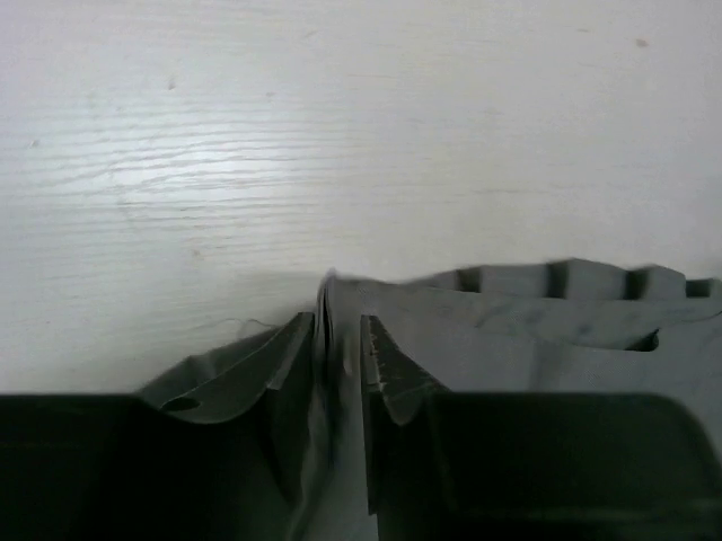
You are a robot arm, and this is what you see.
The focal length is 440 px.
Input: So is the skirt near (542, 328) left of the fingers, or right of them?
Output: It's right for the skirt near (542, 328).
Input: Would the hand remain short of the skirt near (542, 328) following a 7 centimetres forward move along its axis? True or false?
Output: false
